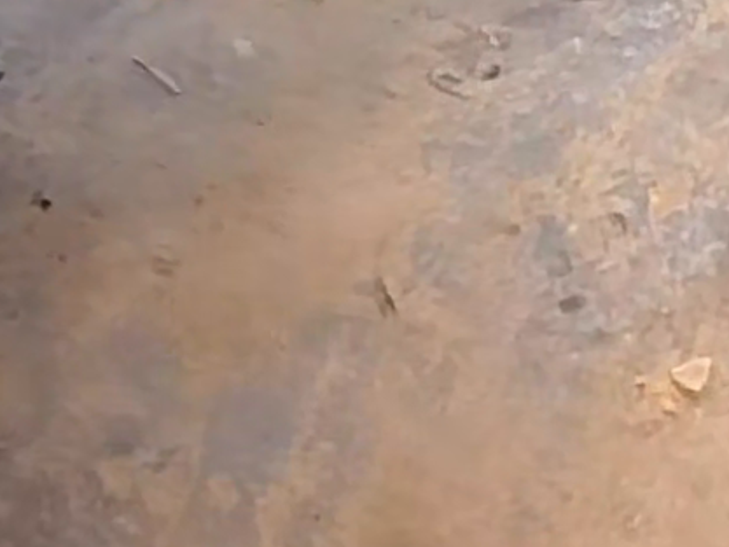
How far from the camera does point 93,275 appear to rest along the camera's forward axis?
24.19 inches

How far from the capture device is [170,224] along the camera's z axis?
0.633 metres

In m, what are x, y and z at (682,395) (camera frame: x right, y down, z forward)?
(0.167, 0.064, 0.616)

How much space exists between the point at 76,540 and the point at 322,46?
1.146 feet

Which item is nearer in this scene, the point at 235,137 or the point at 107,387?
the point at 107,387

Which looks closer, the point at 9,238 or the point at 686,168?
the point at 9,238

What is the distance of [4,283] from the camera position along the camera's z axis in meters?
0.607

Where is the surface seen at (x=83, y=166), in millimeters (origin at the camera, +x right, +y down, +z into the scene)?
(-159, -60, 653)

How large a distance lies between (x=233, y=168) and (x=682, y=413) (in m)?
0.280

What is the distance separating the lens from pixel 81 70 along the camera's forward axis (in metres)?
0.690

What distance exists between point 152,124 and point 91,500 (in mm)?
232

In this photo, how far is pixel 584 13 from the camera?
2.515 ft

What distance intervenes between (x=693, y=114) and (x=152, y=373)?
1.218ft

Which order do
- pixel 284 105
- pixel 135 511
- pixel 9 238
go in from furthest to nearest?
pixel 284 105
pixel 9 238
pixel 135 511

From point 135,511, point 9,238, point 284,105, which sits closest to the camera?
point 135,511

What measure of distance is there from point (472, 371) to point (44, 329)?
224 mm

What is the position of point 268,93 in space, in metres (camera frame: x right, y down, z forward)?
(-0.059, -0.110, 0.706)

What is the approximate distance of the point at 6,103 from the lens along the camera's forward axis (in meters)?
0.674

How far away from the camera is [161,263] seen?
0.619 m

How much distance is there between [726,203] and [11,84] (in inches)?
16.88

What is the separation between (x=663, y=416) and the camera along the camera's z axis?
610 mm

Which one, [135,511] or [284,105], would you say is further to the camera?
[284,105]

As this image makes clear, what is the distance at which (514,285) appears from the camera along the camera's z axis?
64.6cm
